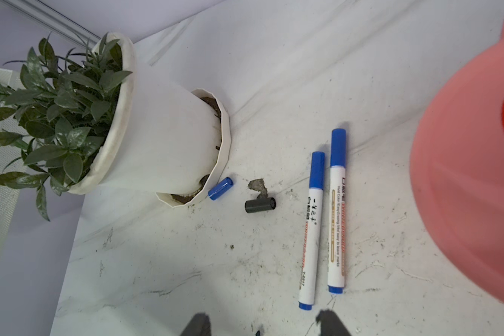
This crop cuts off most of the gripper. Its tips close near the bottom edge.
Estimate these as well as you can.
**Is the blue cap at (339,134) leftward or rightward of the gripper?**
right

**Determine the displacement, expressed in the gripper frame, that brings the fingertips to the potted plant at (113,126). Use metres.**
left: 0.127 m, then up: 0.027 m, then forward: 0.158 m

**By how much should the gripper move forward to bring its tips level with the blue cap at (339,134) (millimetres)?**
168 mm

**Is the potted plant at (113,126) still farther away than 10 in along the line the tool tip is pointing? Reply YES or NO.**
NO

